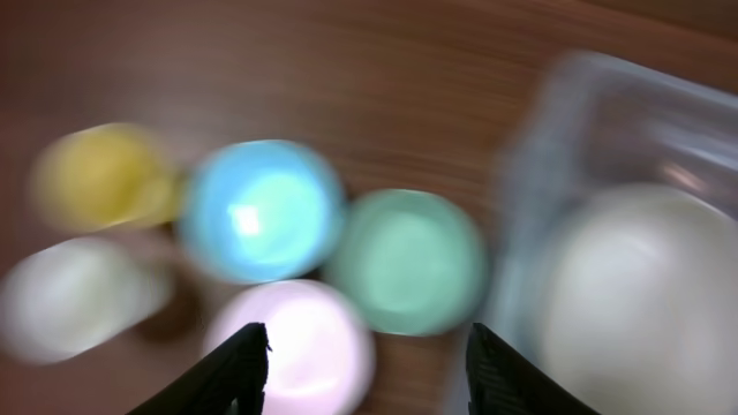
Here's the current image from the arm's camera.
Query: Tell me the sideways offset of the pink bowl at pixel (321,355) relative to the end effector. Give it in millimeters.
Result: 43 mm to the left
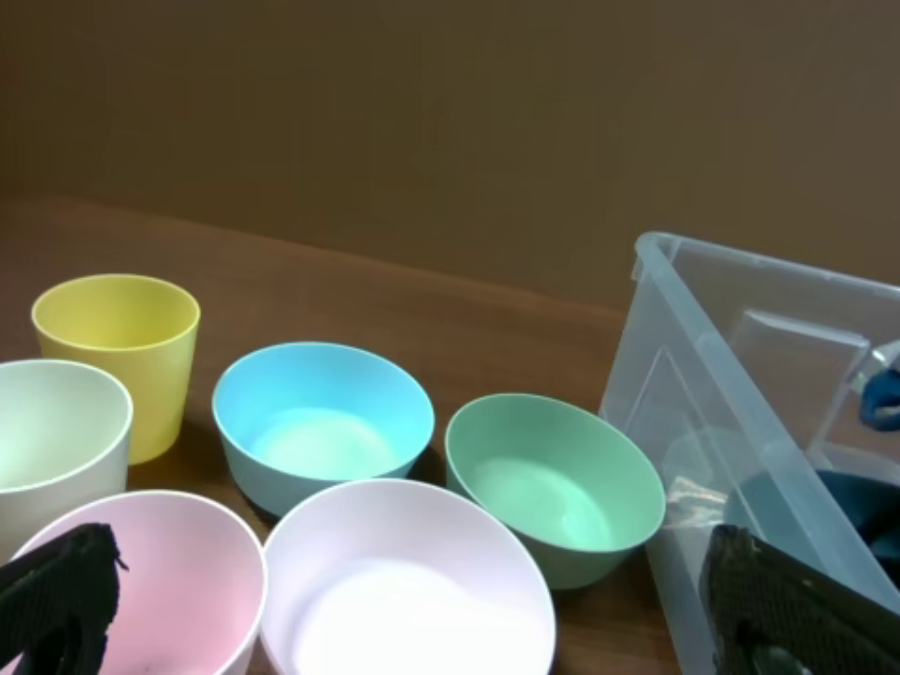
Query: Tell me the sideways offset of the blue bowl at pixel (323,411) relative to the end effector. Give it in millimeters.
Result: 58 mm to the left
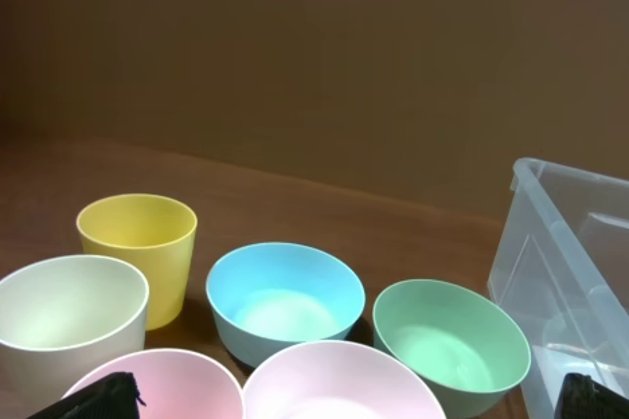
Query: Tell me the sideways offset of the blue bowl at pixel (285,292) relative to the end effector. Give it in millimeters.
Result: 58 mm to the left
